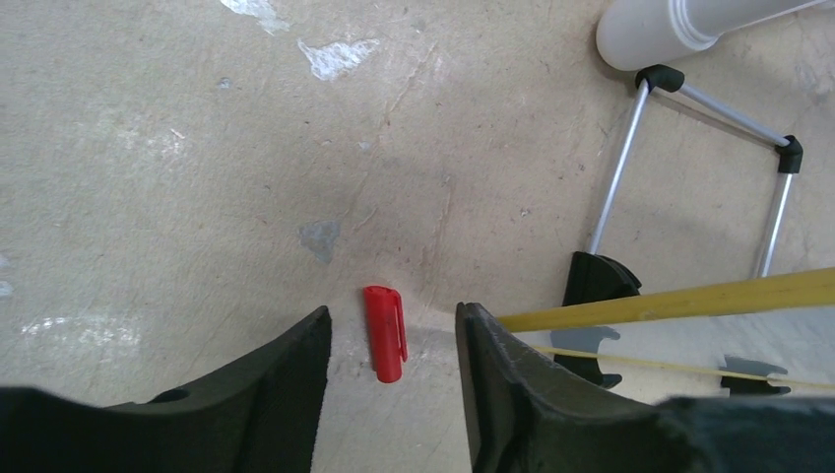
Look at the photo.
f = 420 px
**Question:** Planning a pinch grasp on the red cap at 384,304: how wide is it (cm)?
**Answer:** Just about 1.5 cm.

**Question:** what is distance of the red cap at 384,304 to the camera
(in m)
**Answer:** Its depth is about 0.177 m.

